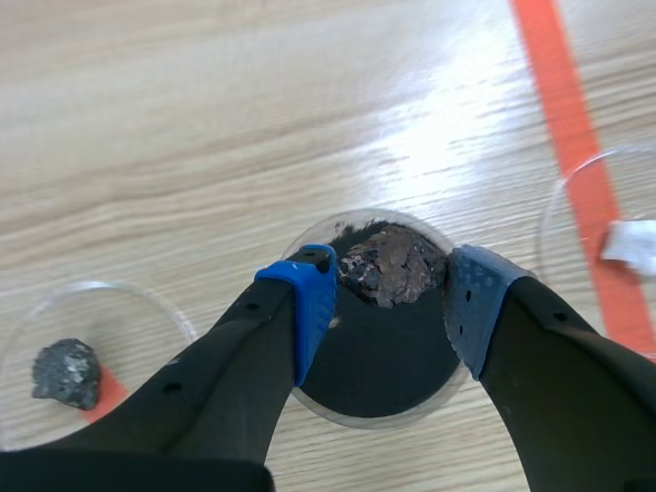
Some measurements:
**How far from the camera would you say the surface at x=61, y=321 is?
A) 36.6 cm
B) 20.7 cm**
B

**How far from the camera would you say the surface at x=580, y=308 is?
A) 5.5 cm
B) 8.4 cm
C) 19.7 cm
D) 12.8 cm**
C

**How far from the camera would you say the surface at x=38, y=178 is?
A) 22.0 cm
B) 41.2 cm**
A

**How far from the camera would you say the surface at x=170, y=169 is?
A) 57.3 cm
B) 35.4 cm
C) 21.8 cm**
C

**How far from the camera would you say the surface at x=54, y=185 is?
A) 36.8 cm
B) 21.9 cm**
B

